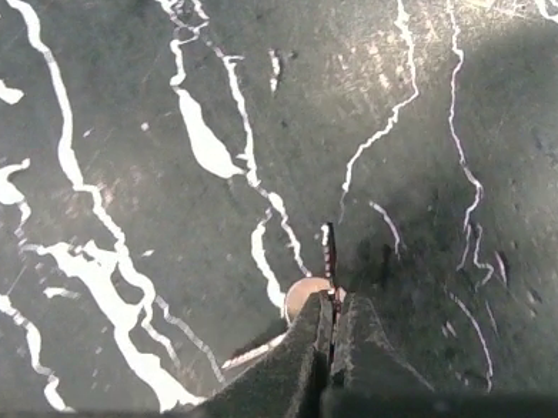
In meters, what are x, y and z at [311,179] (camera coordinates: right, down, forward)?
(0.010, -0.008, 0.172)

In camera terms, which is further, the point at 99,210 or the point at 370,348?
the point at 99,210

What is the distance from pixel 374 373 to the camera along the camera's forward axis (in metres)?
0.09

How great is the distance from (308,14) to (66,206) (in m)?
0.09

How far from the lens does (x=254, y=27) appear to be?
168 mm

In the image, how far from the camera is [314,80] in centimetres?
16.6

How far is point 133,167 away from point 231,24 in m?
0.05

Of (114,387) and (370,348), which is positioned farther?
(114,387)

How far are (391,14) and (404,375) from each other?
0.10 metres

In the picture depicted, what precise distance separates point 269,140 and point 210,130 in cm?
1.7

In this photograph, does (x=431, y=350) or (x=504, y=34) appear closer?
(x=504, y=34)

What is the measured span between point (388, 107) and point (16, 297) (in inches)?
5.34

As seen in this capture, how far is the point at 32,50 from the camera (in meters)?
0.19

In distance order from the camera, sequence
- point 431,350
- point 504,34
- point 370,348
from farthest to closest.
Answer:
point 431,350
point 504,34
point 370,348

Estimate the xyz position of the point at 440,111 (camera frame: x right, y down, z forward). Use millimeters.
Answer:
(42, -25, 157)

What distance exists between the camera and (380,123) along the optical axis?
163mm

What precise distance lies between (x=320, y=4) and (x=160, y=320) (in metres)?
0.10

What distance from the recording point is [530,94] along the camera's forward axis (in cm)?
14.9

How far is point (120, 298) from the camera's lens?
200 mm

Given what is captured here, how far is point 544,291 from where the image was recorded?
15.8 centimetres

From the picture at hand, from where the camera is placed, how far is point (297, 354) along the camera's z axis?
102mm

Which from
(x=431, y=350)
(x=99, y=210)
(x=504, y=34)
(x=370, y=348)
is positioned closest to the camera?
(x=370, y=348)

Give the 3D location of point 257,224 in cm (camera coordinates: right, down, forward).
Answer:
(-0.5, 0.5, 18.0)
